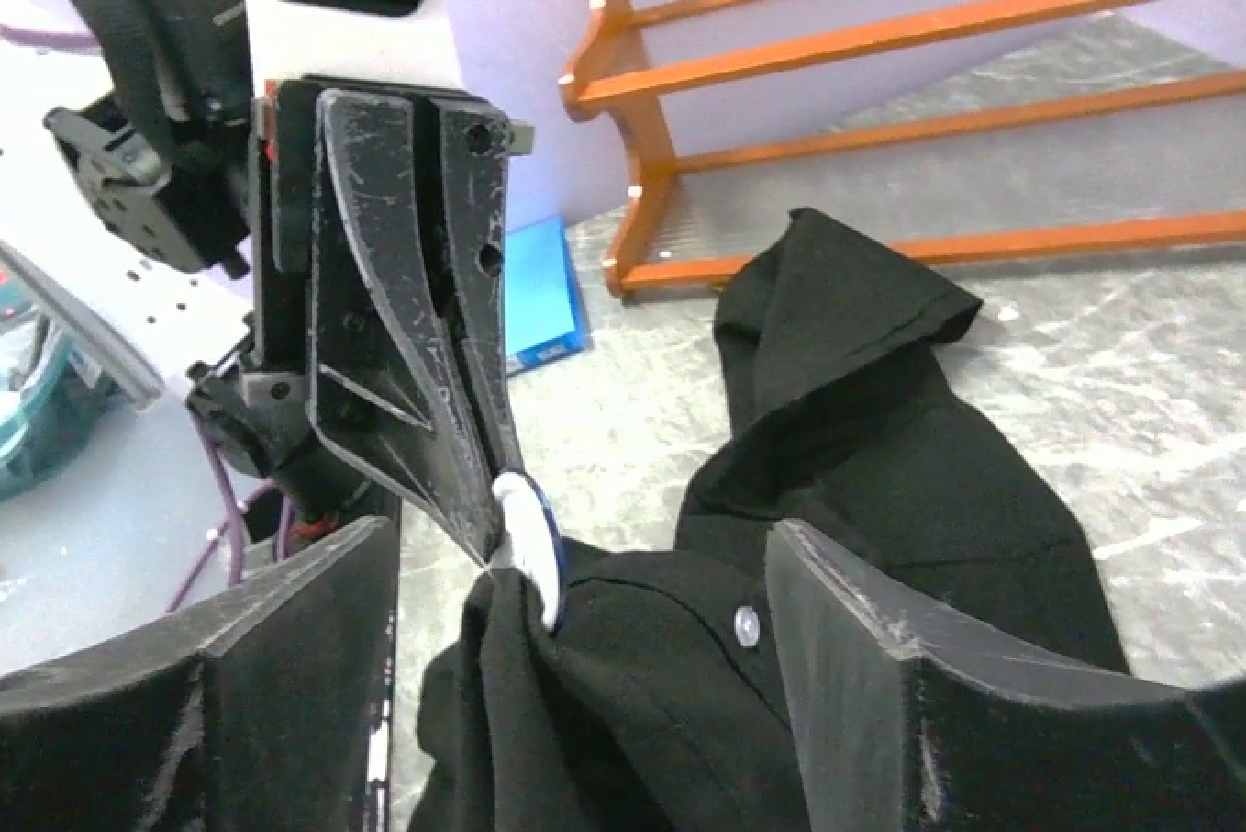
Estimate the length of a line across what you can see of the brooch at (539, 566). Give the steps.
Actual size ≈ 4.0 cm
Opposite edges: (515, 472), (556, 627)
Apparent size = √((556 − 515)² + (627 − 472)²) = 160 px
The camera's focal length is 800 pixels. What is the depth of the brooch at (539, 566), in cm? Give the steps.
Distance = focal length × actual size ÷ apparent size = 800 × 4.0 ÷ 160 = 20.0 cm
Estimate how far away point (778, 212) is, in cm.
66.6
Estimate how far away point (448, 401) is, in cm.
20.4
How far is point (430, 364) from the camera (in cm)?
20.5
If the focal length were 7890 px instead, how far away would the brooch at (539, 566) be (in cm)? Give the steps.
Distance = focal length × actual size ÷ apparent size = 7890 × 4.0 ÷ 160 = 197.2 cm
